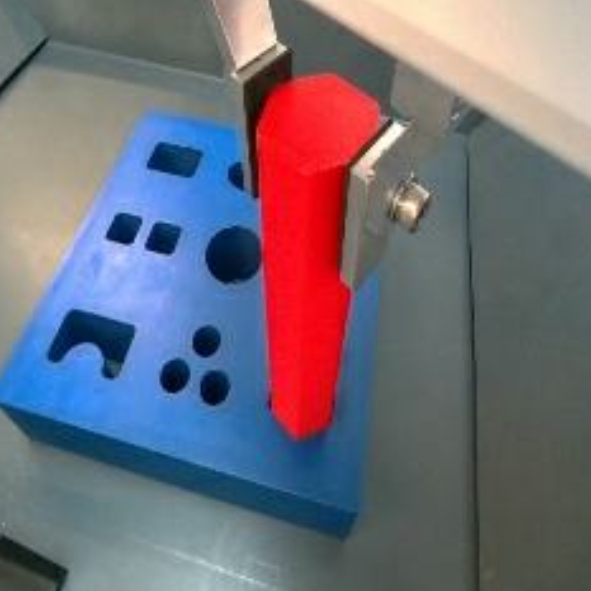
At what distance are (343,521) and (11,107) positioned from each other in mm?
490

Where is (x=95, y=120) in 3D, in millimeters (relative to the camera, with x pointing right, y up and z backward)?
(-227, 149, -443)

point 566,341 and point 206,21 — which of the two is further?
point 206,21

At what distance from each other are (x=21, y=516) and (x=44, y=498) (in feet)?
0.047

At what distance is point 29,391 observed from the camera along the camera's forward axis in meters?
0.241

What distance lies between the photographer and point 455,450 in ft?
0.948

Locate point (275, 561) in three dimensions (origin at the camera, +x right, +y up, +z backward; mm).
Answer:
(-13, -127, -249)

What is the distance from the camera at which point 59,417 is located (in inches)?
9.20

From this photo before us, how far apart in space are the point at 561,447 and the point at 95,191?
1.380 feet

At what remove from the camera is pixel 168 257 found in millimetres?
293

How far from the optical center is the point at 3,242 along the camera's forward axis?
358 mm

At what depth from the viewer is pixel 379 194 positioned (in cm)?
10.8

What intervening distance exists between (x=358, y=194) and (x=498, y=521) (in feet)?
0.721

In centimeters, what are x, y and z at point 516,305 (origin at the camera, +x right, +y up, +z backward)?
(17.1, -0.6, -30.7)

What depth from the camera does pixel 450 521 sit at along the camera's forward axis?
0.266 metres

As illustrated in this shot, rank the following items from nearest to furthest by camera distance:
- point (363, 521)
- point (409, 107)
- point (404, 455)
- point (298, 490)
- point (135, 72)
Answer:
point (409, 107), point (298, 490), point (363, 521), point (404, 455), point (135, 72)

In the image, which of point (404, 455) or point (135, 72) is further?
point (135, 72)

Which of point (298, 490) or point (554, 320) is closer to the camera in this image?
point (298, 490)

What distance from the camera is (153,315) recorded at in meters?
0.269

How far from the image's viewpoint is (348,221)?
12.0 cm

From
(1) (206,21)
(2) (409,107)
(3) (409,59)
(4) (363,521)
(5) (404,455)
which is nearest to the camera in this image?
(3) (409,59)

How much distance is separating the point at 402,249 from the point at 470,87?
1.018ft

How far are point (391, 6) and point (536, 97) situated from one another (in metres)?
0.030
